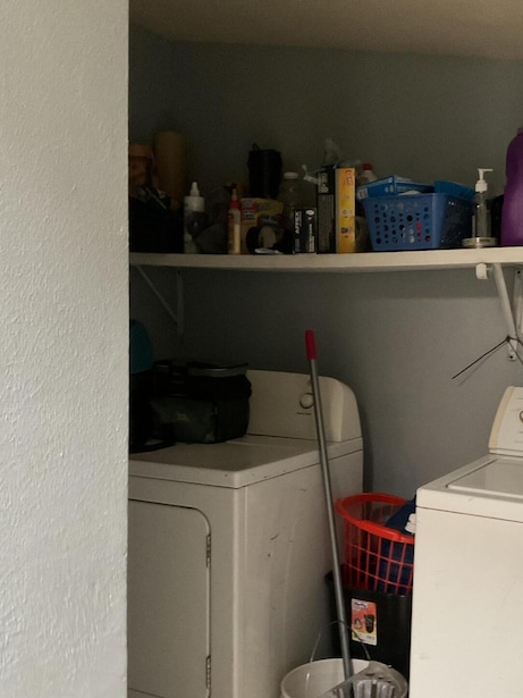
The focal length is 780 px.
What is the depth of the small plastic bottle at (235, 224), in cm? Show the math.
Edges: (234, 186), (234, 255)
Actual size ≈ 20.3 cm
Size in the image = 255 - 186 = 69 px
Distance = focal length * actual size / size in the image = 780 * 20.3 / 69 = 229.5 cm
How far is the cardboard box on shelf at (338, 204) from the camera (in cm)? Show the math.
Edges: (337, 166), (337, 254)
Actual size ≈ 24.3 cm
Size in the image = 254 - 166 = 88 px
Distance = focal length * actual size / size in the image = 780 * 24.3 / 88 = 215.4 cm
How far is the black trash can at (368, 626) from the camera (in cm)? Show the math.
Edges: (327, 573), (407, 680)
Actual size ≈ 34.9 cm
Size in the image = sqrt((407 - 327)^2 + (680 - 573)^2) = 134 px
Distance = focal length * actual size / size in the image = 780 * 34.9 / 134 = 203.1 cm
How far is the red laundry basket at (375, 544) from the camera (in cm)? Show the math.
Edges: (376, 492), (376, 592)
Actual size ≈ 26.1 cm
Size in the image = 592 - 492 = 100 px
Distance = focal length * actual size / size in the image = 780 * 26.1 / 100 = 203.6 cm
